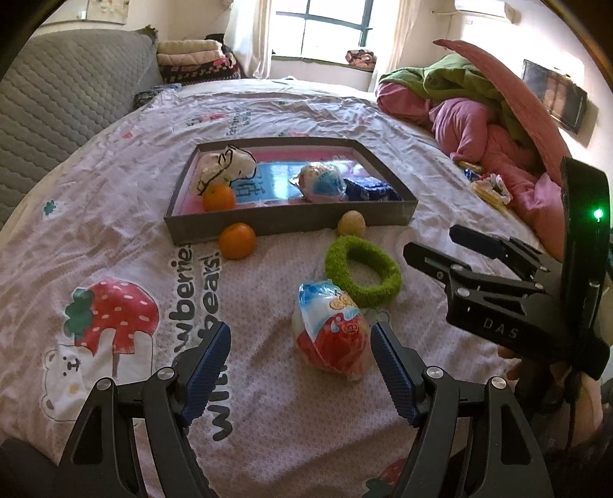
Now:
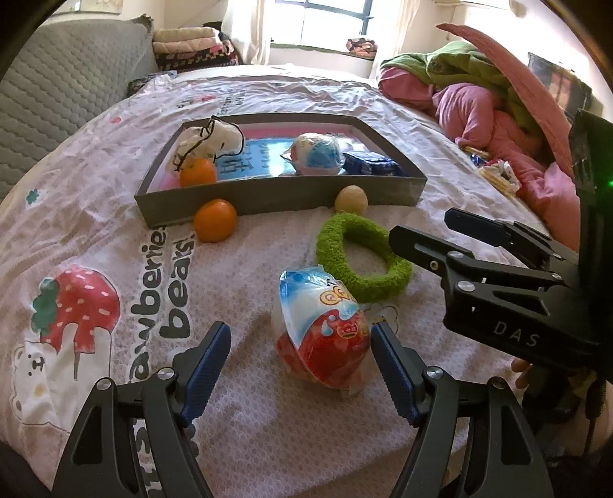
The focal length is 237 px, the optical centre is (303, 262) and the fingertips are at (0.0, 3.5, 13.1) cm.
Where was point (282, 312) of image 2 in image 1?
[302, 315]
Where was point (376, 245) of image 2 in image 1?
[372, 262]
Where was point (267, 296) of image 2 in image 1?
[285, 304]
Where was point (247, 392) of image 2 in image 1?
[270, 380]
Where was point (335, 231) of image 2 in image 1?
[340, 251]
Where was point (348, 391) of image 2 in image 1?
[351, 376]
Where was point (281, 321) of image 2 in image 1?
[301, 322]
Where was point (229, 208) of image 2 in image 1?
[249, 231]
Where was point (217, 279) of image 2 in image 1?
[244, 291]
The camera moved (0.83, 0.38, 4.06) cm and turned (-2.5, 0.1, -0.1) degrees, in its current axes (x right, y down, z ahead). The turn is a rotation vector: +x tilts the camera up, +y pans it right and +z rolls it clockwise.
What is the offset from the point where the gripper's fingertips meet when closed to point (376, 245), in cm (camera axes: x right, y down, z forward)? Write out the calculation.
In image 1: (372, 262)
Lens distortion: small
Without the rotation = (372, 262) rotated by (2.5, -0.1, 0.1) degrees = (372, 252)
Disparity in y = 252 - 245 = 7 px, too small to triangulate
Depth ≈ 18.2 cm
Right of the camera ≈ 5.8 cm
Down from the camera ≈ -1.4 cm
Offset = (right, down, depth) - fingertips = (5.8, -1.4, 18.2) - (0.0, 3.5, 13.1) = (5.8, -4.9, 5.1) cm
Would the fingertips close on that exact spot? no
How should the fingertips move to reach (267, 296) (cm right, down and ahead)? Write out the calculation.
In image 1: (285, 304)
Lens distortion: small
Without the rotation = (285, 304) rotated by (2.5, -0.1, 0.1) degrees = (285, 293)
Disparity in x = 285 - 267 = 18 px
Pixels from centre = 285 - 303 = -18 px
Depth = (focal length × move right - pixels from centre × move ahead) / disparity = (237 × 0.83 - (-18) × 4.06) / 18 = (196.71 - (-73.08)) / 18 = 269.79 / 18 = 15.0 cm
Right of the camera = (x - centre x) × depth / focal length = (267 - 303) × 15.0 / 237 = -2.3 cm
Down from the camera = (y - centre y) × depth / focal length = (296 - 262) × 15.0 / 237 = 2.2 cm
Offset = (right, down, depth) - fingertips = (-2.3, 2.2, 15.0) - (0.0, 3.5, 13.1) = (-2.3, -1.3, 1.9) cm
Would the fingertips close on that exact spot? no
